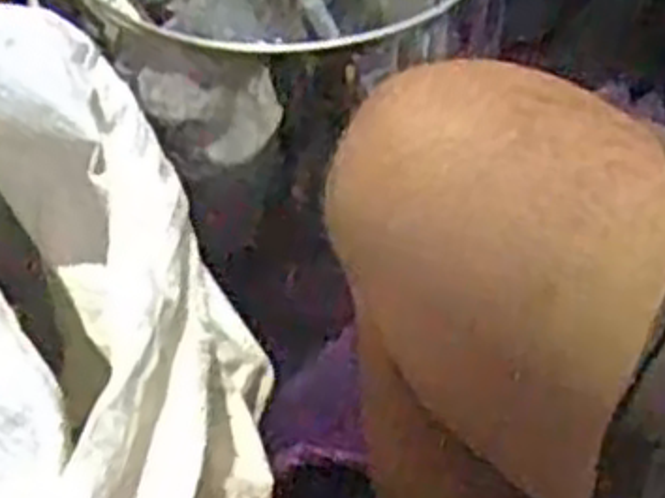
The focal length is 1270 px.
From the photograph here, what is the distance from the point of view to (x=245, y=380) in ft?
2.405

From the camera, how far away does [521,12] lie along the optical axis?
1090 mm

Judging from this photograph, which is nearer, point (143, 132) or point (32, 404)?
point (32, 404)

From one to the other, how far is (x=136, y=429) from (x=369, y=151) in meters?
0.149

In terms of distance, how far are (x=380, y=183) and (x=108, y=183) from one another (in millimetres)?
200

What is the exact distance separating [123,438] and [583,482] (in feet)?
0.615

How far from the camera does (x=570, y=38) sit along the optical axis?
1.109m

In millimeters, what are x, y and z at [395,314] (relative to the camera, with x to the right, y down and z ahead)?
(26, 27, 524)

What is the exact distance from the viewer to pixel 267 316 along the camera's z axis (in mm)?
928

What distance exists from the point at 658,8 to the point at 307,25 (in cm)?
40.3

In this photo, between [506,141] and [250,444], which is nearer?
[506,141]

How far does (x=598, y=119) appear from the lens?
1.649 ft

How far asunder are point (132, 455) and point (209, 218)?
0.367 metres

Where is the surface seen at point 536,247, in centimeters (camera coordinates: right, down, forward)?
(7.6, -0.1, 47.4)

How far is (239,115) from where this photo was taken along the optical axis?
30.84 inches

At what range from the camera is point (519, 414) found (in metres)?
0.515

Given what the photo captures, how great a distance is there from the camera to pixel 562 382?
1.629ft

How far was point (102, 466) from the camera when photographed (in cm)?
48.7

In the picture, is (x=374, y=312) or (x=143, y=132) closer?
(x=374, y=312)

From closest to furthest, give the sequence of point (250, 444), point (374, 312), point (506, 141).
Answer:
point (506, 141)
point (374, 312)
point (250, 444)

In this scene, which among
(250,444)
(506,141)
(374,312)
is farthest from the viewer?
(250,444)

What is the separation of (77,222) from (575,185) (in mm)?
301

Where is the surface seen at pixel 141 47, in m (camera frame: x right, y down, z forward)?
(-0.113, -0.120, 0.755)
